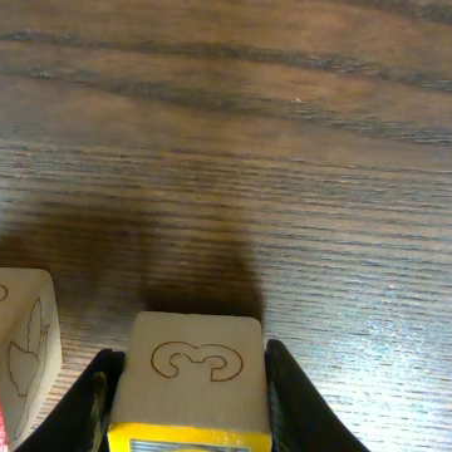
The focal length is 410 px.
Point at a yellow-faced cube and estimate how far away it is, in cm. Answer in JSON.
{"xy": [190, 399], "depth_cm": 7.7}
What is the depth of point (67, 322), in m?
0.106
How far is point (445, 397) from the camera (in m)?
0.104
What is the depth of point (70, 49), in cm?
8.0
